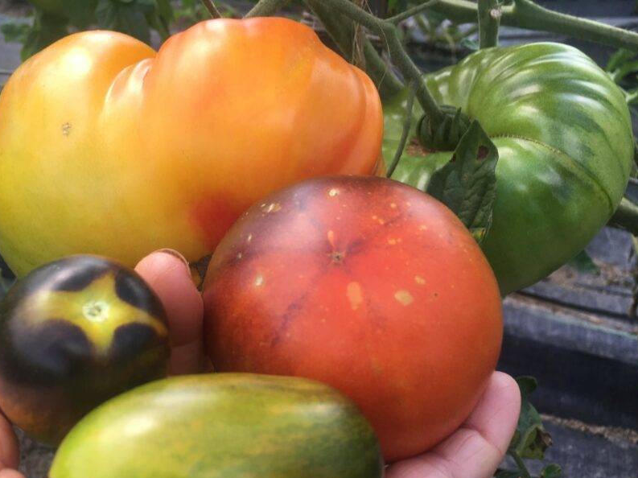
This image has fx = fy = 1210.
### Length of the red tomato near (360, 302) (longest side)? Answer in cm. Reply in plain English.
From one end to the other, the red tomato near (360, 302) is roughly 7.4 cm.

### Depth-wise, the tomato near (167, 136) or the small black tomato near (74, 343): which comes first? Reply in plain English.
In this photo, of the tomato near (167, 136) and the small black tomato near (74, 343), the one closer to the camera is the small black tomato.

### Tell me the distance from the viewpoint to the red tomato near (360, 302). Answer in cm. Reply in plain English.
Measured from the camera, the red tomato near (360, 302) is 29.0 cm away.

